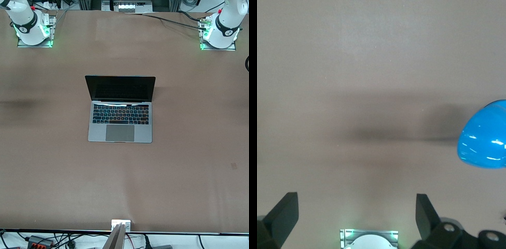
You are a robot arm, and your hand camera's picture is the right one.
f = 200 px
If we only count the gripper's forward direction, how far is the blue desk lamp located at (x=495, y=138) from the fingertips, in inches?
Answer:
The blue desk lamp located at (x=495, y=138) lies ahead of the gripper tips, along the gripper axis, by 6 in.
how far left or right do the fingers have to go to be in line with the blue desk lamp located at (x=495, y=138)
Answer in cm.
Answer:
Centering the tool tip on the blue desk lamp located at (x=495, y=138) calls for a sideways translation of 20 cm right.
